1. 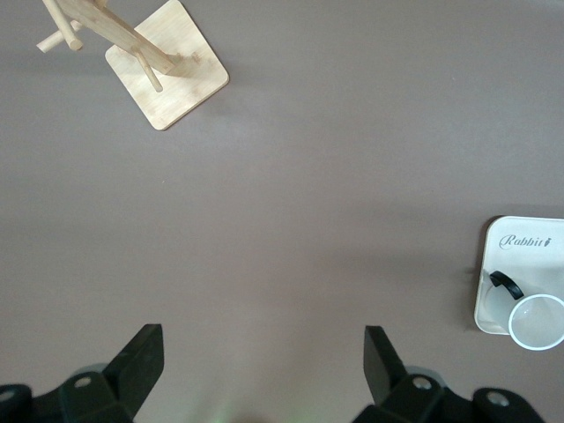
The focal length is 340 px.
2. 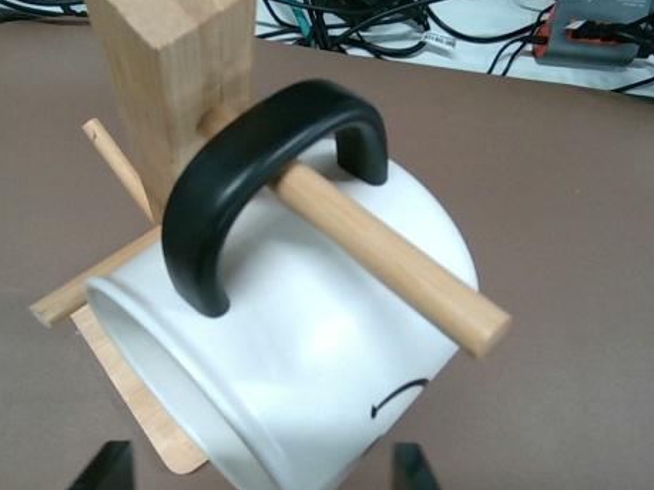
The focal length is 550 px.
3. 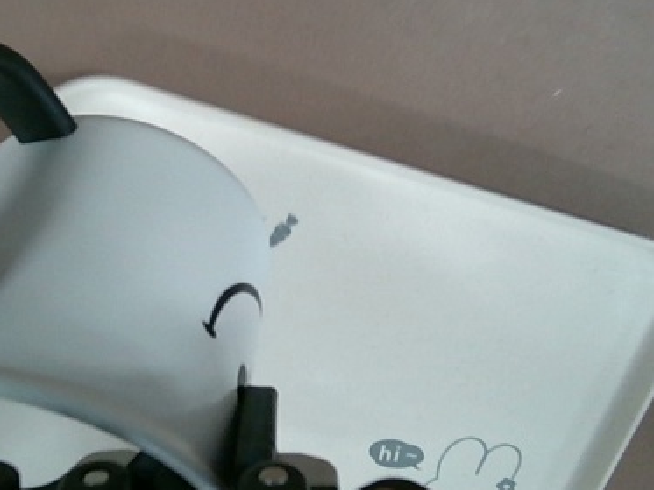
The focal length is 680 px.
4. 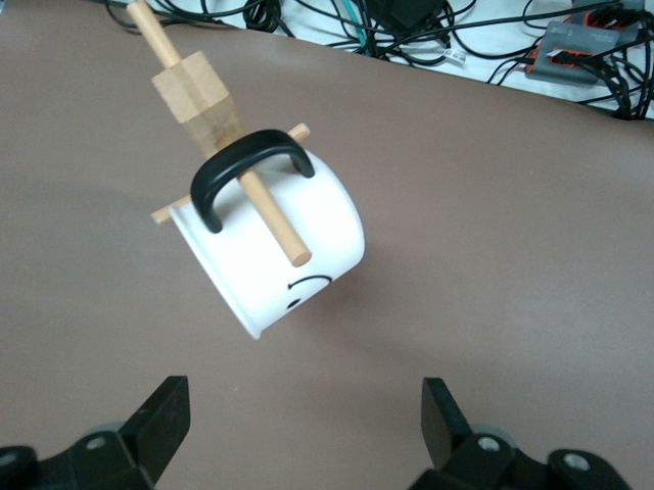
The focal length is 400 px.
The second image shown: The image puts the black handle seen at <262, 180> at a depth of 11 centimeters.
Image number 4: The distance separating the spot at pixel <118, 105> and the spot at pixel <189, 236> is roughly 43 centimeters.
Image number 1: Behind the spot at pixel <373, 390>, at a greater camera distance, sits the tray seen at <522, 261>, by 47 centimeters.
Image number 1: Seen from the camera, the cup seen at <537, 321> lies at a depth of 59 centimeters.
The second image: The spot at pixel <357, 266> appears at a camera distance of 14 centimeters.
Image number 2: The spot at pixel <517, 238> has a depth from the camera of 49 centimeters.
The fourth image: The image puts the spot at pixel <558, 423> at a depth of 48 centimeters.
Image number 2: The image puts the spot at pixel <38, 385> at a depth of 38 centimeters.
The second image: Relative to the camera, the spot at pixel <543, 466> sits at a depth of 43 centimeters.
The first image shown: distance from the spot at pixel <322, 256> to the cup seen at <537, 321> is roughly 39 centimeters
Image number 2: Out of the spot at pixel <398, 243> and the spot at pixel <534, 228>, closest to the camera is the spot at pixel <398, 243>.
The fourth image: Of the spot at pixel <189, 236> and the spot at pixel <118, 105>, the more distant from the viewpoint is the spot at pixel <118, 105>.
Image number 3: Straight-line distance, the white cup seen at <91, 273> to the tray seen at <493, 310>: 23 centimeters.
